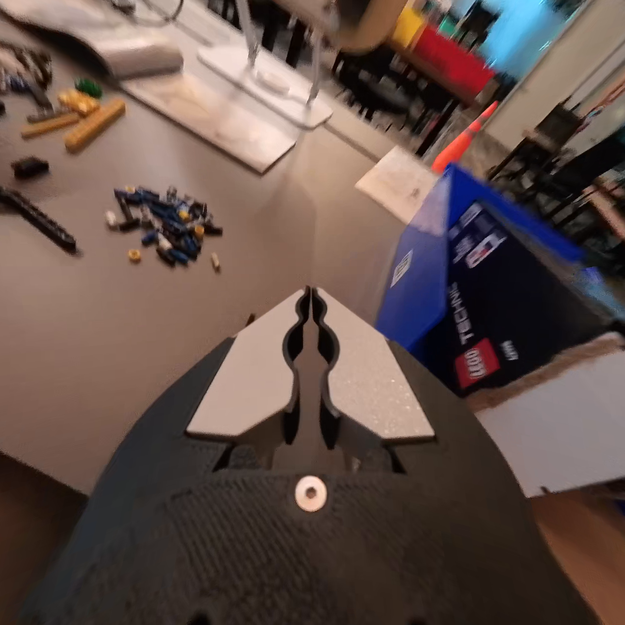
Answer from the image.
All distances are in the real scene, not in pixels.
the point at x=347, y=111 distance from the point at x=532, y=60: 7018mm
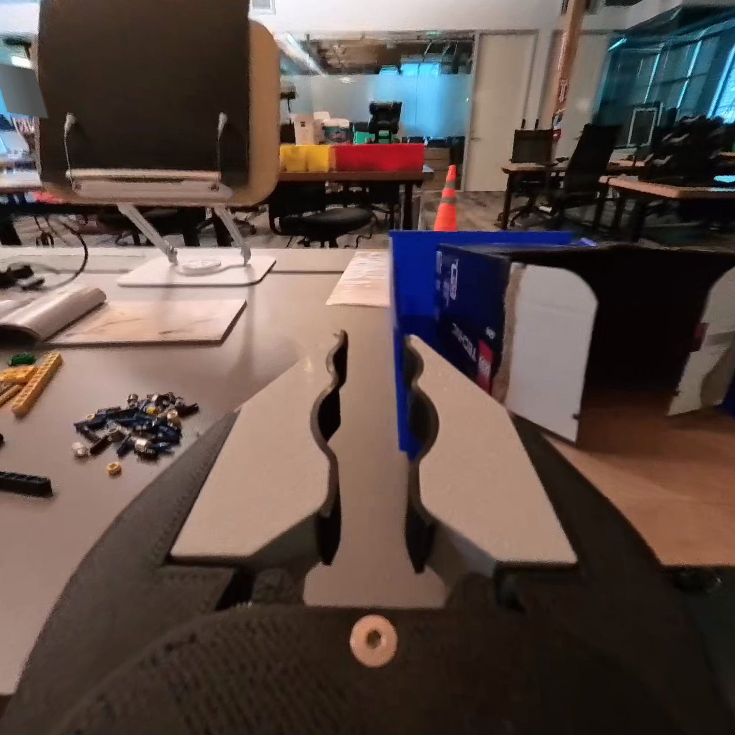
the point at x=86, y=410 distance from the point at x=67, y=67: 509mm
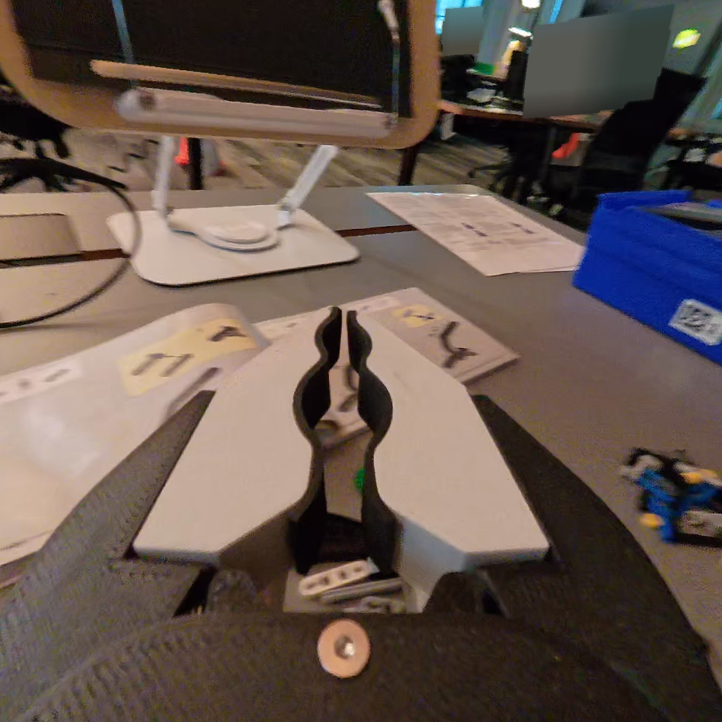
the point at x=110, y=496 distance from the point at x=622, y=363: 423mm
